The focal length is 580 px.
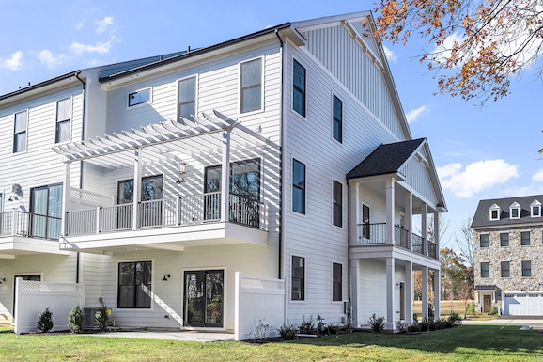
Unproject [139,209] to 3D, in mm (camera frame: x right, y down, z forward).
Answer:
(-3747, 800, 16567)

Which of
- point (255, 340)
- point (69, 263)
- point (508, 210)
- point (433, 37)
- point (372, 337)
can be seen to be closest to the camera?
point (433, 37)

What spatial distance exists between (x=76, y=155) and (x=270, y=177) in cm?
636

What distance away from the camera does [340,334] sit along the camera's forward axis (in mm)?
17104

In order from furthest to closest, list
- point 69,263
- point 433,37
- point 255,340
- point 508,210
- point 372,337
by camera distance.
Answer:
1. point 508,210
2. point 69,263
3. point 372,337
4. point 255,340
5. point 433,37

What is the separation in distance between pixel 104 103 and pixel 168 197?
5147 mm

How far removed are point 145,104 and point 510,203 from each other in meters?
39.0

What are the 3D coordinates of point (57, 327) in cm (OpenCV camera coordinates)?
(-636, 436, 1735)

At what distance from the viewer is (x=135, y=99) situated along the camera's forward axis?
66.1ft

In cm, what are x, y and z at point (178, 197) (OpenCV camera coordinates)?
(-253, 46, 1597)

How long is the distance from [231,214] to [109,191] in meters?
5.98

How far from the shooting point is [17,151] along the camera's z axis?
21.9 meters

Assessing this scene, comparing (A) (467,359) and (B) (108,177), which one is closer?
(A) (467,359)

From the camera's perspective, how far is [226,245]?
1684 cm

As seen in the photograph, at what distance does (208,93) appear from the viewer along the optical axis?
18.3 m

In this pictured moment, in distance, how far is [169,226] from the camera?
51.9 feet

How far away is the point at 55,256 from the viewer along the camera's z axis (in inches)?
786

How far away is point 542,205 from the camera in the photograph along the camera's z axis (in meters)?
47.7

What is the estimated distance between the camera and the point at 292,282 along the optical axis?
16.4m

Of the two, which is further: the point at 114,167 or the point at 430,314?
the point at 430,314

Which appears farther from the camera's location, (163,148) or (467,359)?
(163,148)

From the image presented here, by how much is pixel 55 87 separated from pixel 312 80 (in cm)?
935

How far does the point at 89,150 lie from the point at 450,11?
1262 cm
